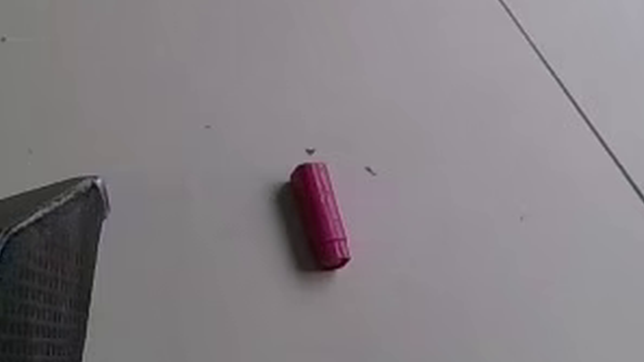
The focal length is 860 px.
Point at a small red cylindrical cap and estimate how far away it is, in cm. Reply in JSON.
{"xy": [313, 187], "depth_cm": 24.4}
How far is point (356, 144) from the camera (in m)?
0.270
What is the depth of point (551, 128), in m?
0.311
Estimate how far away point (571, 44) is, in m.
0.344
